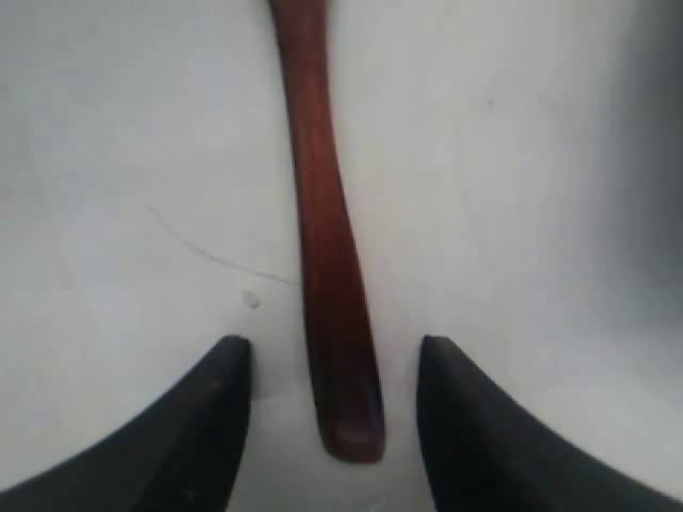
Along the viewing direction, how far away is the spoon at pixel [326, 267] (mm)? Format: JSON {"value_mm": 107}
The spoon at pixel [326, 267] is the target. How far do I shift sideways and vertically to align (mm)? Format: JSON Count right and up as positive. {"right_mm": -2, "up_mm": 28}
